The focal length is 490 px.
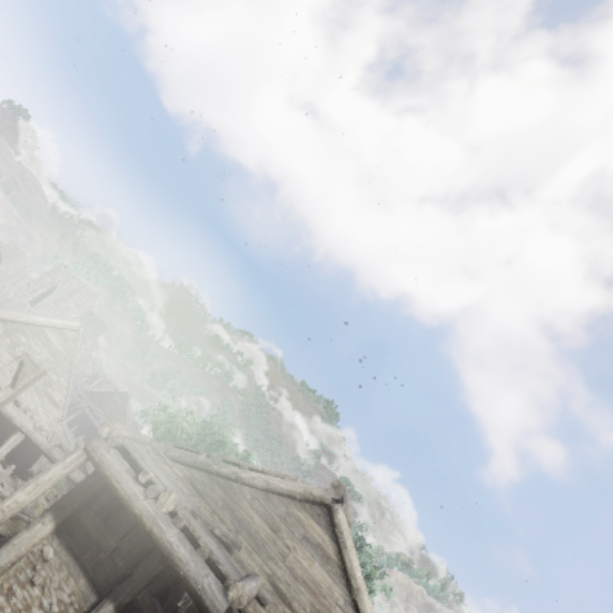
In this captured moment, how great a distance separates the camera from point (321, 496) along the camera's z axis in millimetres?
13118

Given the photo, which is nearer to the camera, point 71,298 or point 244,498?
point 244,498

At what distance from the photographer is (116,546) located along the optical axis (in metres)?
12.3

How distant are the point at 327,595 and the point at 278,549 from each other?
1.41m

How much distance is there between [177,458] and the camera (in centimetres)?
1363

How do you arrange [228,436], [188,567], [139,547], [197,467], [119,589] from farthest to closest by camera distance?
[228,436] → [197,467] → [139,547] → [119,589] → [188,567]

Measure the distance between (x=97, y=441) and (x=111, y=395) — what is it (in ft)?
133

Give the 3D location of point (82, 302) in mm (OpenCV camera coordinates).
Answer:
(-18120, -322, 37407)

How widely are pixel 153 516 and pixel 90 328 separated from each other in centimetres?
3545

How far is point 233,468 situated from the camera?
13499 millimetres

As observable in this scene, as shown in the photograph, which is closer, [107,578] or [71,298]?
[107,578]

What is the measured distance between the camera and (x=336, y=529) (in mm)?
12883

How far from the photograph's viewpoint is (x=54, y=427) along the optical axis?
2108 cm

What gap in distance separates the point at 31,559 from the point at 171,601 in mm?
5322

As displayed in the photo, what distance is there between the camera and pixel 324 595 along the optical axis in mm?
12433

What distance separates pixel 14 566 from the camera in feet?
39.0

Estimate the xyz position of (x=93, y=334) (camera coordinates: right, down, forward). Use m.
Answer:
(-18.96, 2.45, 41.54)

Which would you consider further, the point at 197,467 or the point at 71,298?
the point at 71,298

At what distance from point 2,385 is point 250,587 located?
40.8 feet

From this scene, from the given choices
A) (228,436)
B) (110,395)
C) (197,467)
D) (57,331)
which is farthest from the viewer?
(110,395)

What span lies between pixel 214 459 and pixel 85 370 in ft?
186

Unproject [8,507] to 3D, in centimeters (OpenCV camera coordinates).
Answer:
(-655, 435, 1048)

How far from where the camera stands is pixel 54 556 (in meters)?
12.1
